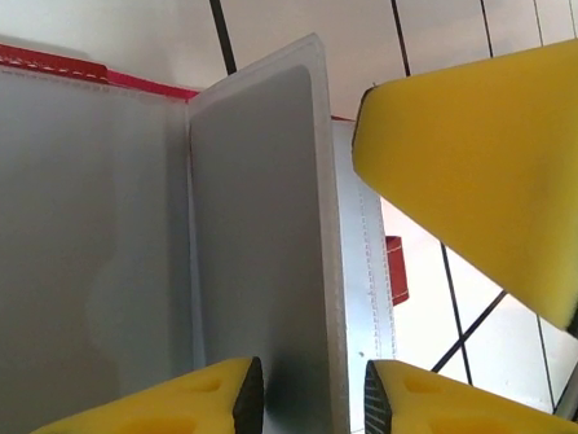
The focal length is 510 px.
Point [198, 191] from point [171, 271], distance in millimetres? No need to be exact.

about 20 millimetres

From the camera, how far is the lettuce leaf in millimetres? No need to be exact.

no lettuce leaf in this image

